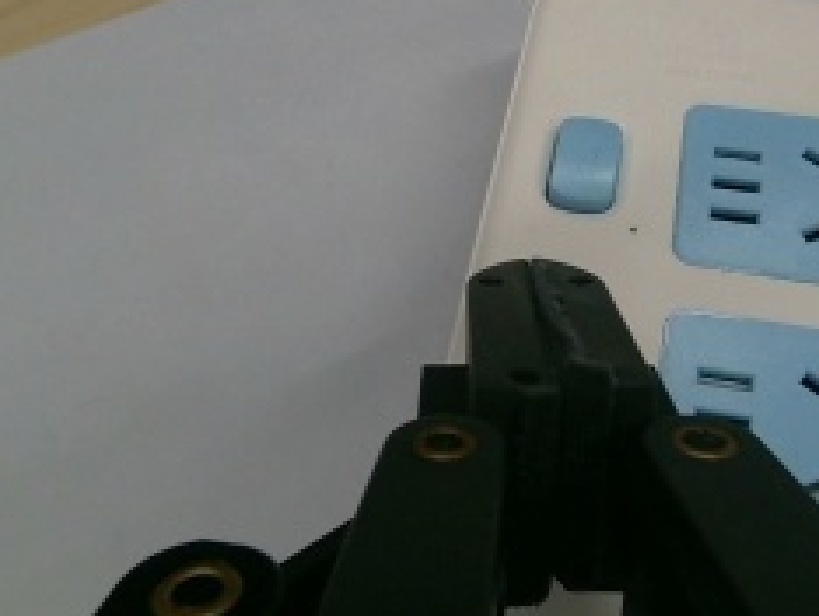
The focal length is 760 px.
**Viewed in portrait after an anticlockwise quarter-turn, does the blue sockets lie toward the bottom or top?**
Top

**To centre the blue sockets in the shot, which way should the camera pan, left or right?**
Right

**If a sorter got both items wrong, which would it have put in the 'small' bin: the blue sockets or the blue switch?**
The blue sockets

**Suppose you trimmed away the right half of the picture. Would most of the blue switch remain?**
No

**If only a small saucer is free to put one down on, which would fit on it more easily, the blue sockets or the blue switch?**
The blue switch

